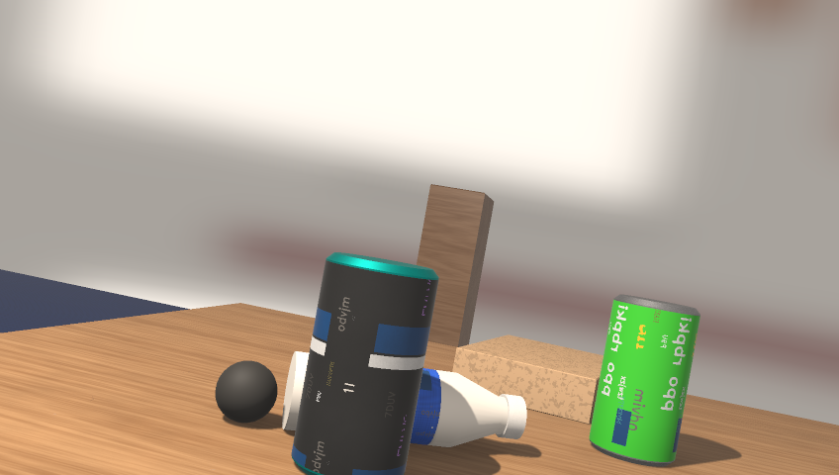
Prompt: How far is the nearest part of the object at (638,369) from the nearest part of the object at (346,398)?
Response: 19.6 centimetres

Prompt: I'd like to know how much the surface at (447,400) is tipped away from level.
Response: 64°

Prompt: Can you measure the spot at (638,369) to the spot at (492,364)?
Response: 17.4 centimetres

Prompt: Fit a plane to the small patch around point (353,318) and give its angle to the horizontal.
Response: 90°

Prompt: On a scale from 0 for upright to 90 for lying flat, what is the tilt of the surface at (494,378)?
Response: 0°

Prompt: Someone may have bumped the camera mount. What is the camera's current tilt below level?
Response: 0°

